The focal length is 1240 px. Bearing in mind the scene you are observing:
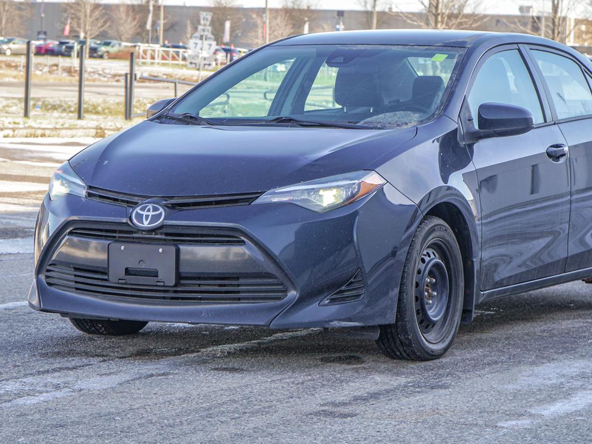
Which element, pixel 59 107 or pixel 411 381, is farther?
pixel 59 107

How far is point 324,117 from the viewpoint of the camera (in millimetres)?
6096

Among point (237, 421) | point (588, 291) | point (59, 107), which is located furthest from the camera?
point (59, 107)

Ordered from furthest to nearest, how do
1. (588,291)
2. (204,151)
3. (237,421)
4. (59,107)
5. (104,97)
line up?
(104,97)
(59,107)
(588,291)
(204,151)
(237,421)

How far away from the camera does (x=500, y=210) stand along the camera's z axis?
6.10 meters

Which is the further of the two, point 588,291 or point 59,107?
point 59,107

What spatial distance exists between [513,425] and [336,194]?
1.25 meters

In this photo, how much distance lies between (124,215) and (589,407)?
2.09m

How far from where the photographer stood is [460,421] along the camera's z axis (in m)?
4.69

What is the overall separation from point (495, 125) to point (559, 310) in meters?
1.98

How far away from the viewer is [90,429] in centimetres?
442

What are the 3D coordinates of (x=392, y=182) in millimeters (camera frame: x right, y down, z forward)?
(419, -172, 5383)

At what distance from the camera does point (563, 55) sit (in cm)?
733

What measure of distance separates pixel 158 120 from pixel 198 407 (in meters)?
2.13

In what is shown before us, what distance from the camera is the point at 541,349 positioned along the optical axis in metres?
6.20

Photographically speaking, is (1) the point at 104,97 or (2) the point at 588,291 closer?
(2) the point at 588,291

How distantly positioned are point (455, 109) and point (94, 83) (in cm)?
4684

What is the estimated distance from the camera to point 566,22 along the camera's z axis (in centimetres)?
3676

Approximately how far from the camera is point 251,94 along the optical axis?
6539 mm

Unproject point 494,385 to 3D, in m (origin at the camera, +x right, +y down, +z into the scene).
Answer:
(0.86, 0.70, 5.34)

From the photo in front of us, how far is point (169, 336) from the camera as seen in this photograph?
6292 millimetres

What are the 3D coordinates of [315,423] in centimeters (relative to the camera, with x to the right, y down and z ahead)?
(7, 75, 461)

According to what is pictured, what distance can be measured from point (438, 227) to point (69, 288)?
168 centimetres
